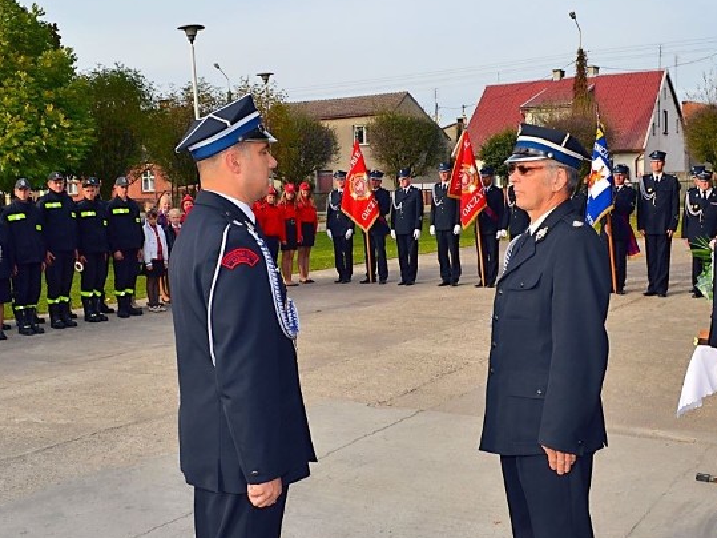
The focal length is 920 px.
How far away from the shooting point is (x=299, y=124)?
178 feet

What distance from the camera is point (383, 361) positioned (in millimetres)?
9610

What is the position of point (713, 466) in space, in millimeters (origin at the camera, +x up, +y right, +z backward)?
(-1243, 2234, -5819)

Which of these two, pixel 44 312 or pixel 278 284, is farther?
pixel 44 312

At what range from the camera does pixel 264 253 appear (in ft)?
9.70

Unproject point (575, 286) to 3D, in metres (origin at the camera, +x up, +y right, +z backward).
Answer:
(-0.06, 0.74, -3.17)

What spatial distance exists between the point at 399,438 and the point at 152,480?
1.81m

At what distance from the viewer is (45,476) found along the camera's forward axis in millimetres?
6064

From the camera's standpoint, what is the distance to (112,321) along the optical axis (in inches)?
527

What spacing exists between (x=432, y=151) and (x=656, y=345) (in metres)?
48.4

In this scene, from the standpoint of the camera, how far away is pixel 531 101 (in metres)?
56.2

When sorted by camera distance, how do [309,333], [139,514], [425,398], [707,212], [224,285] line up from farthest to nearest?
[707,212] > [309,333] > [425,398] > [139,514] > [224,285]

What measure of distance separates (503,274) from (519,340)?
11.1 inches

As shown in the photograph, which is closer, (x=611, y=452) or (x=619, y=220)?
(x=611, y=452)

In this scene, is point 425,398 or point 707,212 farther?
point 707,212

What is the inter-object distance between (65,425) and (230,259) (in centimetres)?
509

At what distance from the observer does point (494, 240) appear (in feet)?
54.3

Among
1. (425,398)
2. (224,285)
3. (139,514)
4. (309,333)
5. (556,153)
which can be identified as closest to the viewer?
(224,285)

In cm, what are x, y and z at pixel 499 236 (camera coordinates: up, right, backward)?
(57, 247, -1619)

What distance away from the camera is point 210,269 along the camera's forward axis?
2.85 m

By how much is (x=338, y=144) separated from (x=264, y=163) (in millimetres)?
61952

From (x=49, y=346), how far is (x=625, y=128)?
159ft

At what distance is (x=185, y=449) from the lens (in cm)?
305
